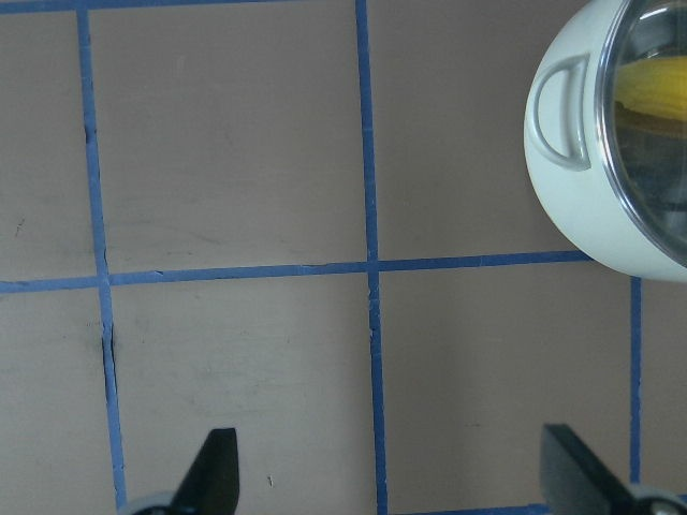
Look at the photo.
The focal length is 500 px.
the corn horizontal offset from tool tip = right by 8.1 inches
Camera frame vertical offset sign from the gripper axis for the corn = up
